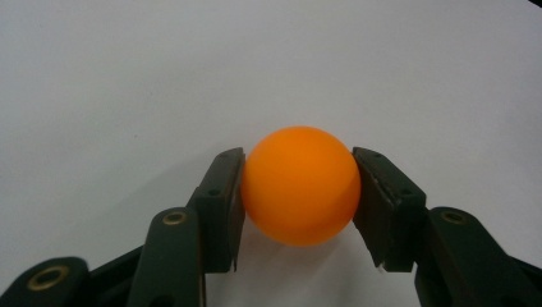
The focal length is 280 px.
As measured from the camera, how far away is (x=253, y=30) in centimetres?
17.7

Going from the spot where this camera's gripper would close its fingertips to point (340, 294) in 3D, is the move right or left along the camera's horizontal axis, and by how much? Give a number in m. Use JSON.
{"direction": "right", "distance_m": 0.018}

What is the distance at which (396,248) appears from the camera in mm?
71

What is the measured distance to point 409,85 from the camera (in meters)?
0.179

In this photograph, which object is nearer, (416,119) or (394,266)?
(394,266)

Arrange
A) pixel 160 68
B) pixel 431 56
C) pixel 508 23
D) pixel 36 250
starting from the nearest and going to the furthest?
pixel 36 250
pixel 160 68
pixel 431 56
pixel 508 23

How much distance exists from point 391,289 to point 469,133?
113 millimetres

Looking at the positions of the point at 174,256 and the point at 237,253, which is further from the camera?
the point at 237,253

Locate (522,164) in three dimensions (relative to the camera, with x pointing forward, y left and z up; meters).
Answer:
(0.163, -0.148, -0.006)

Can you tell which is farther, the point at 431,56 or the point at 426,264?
the point at 431,56

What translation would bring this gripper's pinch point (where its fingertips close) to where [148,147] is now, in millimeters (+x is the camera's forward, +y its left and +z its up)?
(10, 64, 10)

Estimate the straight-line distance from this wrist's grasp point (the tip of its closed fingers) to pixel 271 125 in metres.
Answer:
0.037

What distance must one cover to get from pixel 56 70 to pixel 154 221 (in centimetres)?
11.7

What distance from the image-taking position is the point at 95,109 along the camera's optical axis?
0.127m

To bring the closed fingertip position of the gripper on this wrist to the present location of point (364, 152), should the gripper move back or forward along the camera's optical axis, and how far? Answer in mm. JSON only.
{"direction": "back", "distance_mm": 23}

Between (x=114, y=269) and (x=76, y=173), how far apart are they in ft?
0.224

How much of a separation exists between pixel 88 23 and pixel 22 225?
112mm

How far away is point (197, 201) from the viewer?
0.070m

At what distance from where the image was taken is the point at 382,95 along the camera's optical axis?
17.0cm

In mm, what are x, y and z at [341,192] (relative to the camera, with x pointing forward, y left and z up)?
(71, -18, -10)

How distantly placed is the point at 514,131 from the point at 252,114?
169 mm

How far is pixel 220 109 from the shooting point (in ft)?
0.463

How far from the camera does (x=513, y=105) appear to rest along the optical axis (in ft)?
0.621

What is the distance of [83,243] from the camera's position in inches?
3.93

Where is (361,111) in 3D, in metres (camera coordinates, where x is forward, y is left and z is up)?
(0.159, -0.052, 0.024)

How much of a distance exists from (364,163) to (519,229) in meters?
0.117

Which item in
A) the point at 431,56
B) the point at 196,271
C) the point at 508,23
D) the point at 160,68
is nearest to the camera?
the point at 196,271
